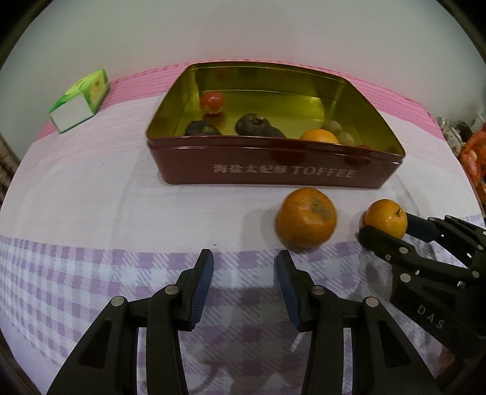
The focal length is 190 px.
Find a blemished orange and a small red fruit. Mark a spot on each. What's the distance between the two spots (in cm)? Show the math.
Blemished orange: pixel (306, 217), depth ≈ 11.3 cm
Small red fruit: pixel (211, 103), depth ≈ 19.1 cm
Gap across the image ≈ 14.7 cm
Depth gap = 19.1 - 11.3 = 7.8 cm
Straight-line distance = √(gap across the image² + depth gap²) = √(14.7² + 7.8²) = 16.6 cm
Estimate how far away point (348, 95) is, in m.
0.214
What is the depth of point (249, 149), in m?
0.126
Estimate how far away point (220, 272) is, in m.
0.124
